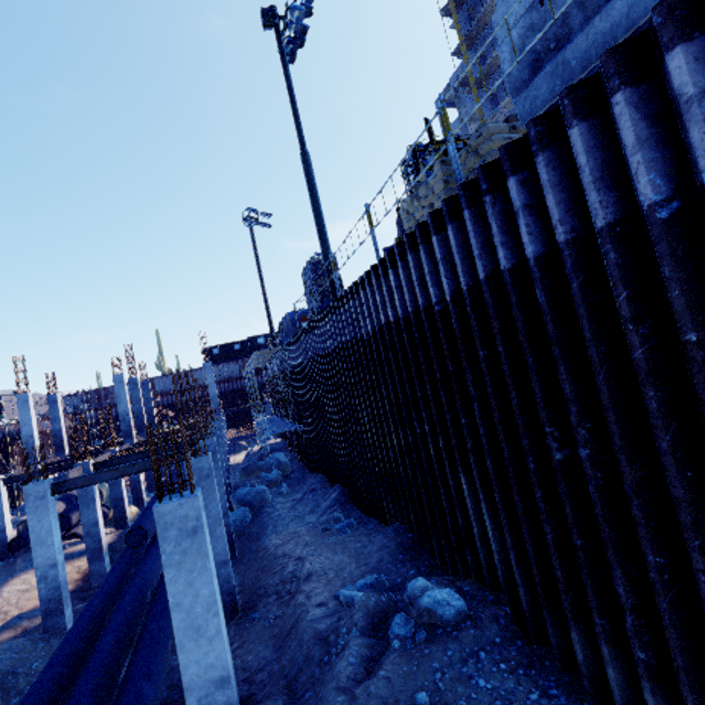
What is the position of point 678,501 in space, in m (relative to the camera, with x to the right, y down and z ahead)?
(2.60, 1.17, 3.90)

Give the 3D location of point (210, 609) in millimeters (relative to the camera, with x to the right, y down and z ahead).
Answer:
(-1940, 3513, 7172)

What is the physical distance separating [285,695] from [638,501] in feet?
21.0

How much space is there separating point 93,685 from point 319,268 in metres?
14.5

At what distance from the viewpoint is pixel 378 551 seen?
10876 millimetres

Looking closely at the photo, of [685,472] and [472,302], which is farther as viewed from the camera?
[472,302]

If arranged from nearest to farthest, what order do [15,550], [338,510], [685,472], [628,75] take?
[628,75]
[685,472]
[338,510]
[15,550]

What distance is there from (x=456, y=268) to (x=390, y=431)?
5255 millimetres

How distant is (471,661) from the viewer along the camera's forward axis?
257 inches

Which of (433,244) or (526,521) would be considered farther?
(433,244)

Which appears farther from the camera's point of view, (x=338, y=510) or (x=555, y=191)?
(x=338, y=510)

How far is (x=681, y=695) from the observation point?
4582 mm

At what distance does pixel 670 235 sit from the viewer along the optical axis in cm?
340

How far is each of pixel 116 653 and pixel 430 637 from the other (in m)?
6.41

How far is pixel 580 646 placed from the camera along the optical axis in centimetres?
572

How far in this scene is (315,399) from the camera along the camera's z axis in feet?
63.4

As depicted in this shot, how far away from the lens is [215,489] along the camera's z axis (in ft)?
39.5

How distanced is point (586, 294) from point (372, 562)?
8.17m

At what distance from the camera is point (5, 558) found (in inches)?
941

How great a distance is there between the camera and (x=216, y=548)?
39.2 feet

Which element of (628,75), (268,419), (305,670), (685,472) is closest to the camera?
(628,75)

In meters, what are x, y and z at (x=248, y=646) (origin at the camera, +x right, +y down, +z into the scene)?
(-1.98, 5.62, 10.07)

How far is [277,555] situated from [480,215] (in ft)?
38.5
